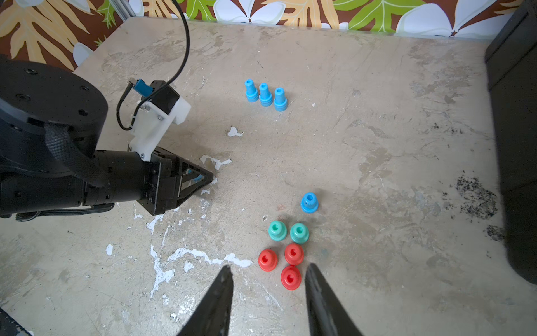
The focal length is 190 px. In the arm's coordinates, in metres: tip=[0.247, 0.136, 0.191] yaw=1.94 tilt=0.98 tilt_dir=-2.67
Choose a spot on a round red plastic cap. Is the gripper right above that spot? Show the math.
Round red plastic cap: at (291, 278)
Spot straight below the gripper: (286, 277)
Gap right in the picture ≈ 0.006 m
Gap up in the picture ≈ 0.000 m
Picture right, in the arm's axes = (cos(yaw), sin(yaw)) = (cos(1.94), sin(1.94)) = (-0.361, 0.933)
Picture up, in the arm's axes = (-sin(yaw), cos(yaw)) = (-0.933, -0.361)
Move = gap right × picture right + gap up × picture up = 0.006 × (-0.361, 0.933) + 0.000 × (-0.933, -0.361) = (-0.002, 0.006) m
Target = tip + move = (0.247, 0.136) + (-0.002, 0.006) = (0.245, 0.142) m
Distance to move = √((-0.002)² + 0.006²) = 0.006 m
Lined up (within 0.02 m)? 0.006 < 0.02, so yes
